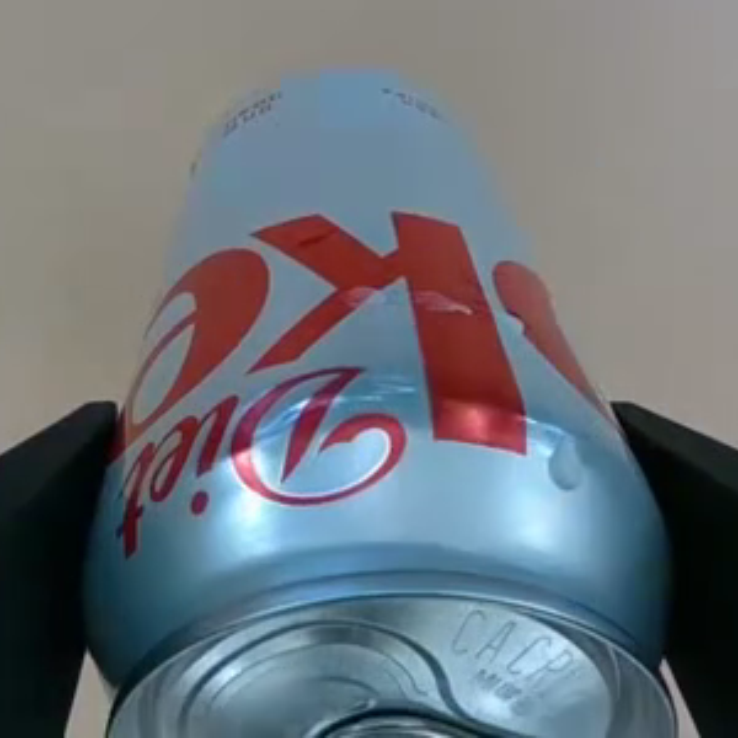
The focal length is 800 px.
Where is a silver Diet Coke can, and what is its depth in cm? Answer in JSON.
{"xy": [372, 456], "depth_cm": 6.8}
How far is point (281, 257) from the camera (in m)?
0.090
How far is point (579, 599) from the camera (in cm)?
6.7
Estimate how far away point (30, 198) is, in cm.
21.5
